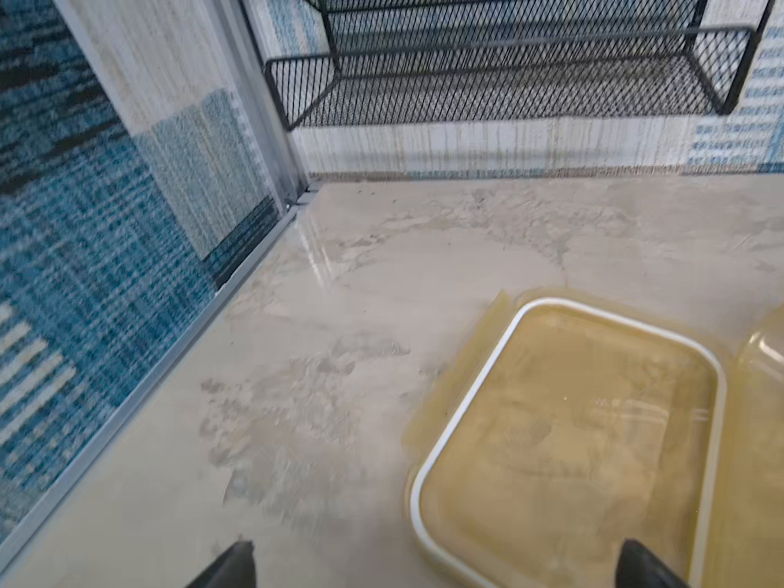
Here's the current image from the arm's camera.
1. fingertips—the lid seen at (x=573, y=456) distance, in cm? Roughly is fine.
12 centimetres, roughly.
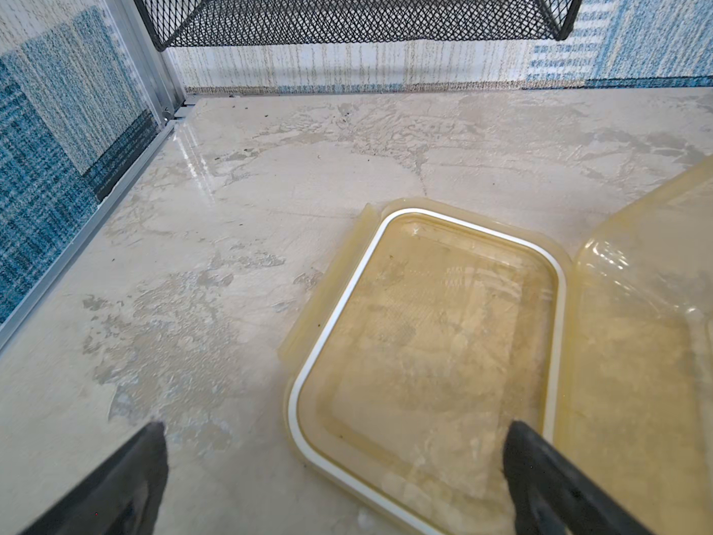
2. fingertips—the lid seen at (x=432, y=360) distance, in cm? Roughly is fine.
10 centimetres, roughly.
